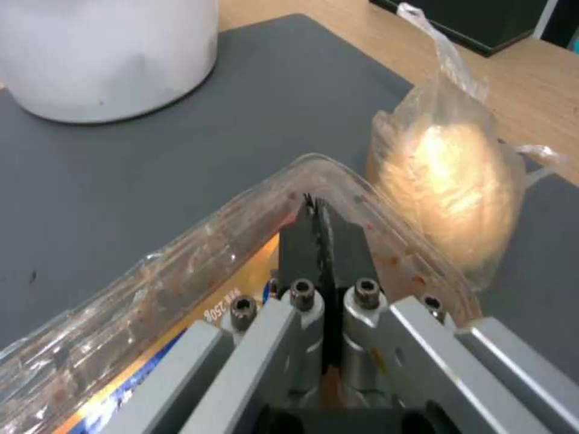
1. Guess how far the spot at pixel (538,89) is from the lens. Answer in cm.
Looks like 31.6 cm.
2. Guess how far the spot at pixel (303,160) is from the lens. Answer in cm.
Looks like 22.8 cm.
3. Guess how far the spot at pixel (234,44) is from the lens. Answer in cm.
Looks like 35.2 cm.
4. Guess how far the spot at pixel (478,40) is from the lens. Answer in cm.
Looks like 36.5 cm.
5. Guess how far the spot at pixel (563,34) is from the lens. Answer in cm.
Looks like 48.9 cm.
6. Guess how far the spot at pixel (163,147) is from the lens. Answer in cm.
Looks like 23.8 cm.
